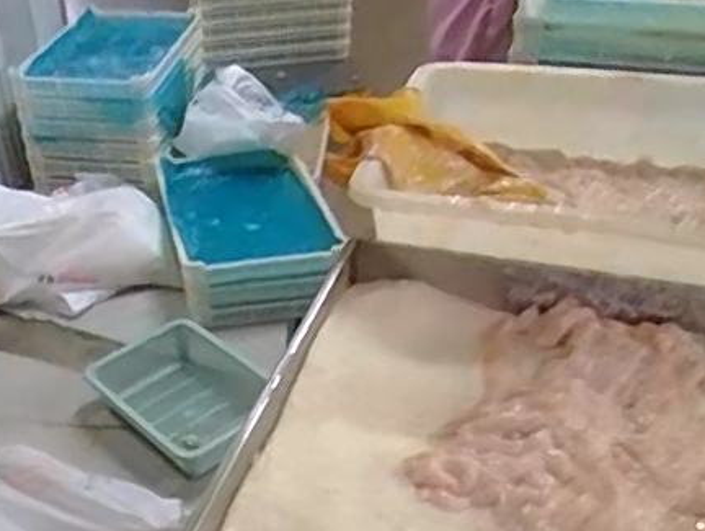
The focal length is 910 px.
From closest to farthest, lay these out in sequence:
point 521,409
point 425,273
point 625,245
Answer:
point 521,409 < point 625,245 < point 425,273

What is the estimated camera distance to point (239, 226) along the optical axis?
2333 mm

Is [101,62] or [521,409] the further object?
[101,62]

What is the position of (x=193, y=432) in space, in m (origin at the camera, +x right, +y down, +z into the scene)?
(-0.314, 0.327, 1.760)

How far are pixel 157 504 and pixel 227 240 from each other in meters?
1.151

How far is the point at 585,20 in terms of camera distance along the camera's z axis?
152.4 centimetres

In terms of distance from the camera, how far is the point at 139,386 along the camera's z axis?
1948mm

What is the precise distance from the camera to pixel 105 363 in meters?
2.033

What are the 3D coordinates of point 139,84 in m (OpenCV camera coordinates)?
(-0.598, -0.504, 2.567)

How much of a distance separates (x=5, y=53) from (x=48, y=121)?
276 millimetres

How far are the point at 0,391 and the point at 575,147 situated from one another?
1.407 m

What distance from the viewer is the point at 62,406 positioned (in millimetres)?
1967

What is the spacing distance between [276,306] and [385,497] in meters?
1.390

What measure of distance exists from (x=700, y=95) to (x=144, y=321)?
1.402 m

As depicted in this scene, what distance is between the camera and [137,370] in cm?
199.5

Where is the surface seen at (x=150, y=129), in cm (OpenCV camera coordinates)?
(-54.7, -36.4, 247.4)

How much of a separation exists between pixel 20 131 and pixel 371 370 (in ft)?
6.499

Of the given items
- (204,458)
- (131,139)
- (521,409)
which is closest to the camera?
(521,409)

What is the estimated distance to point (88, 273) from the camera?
220.2 cm

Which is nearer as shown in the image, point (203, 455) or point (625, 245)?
point (625, 245)

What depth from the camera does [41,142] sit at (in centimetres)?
246.8

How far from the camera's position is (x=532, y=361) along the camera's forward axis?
2.695 ft

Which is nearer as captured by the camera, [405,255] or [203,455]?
[405,255]
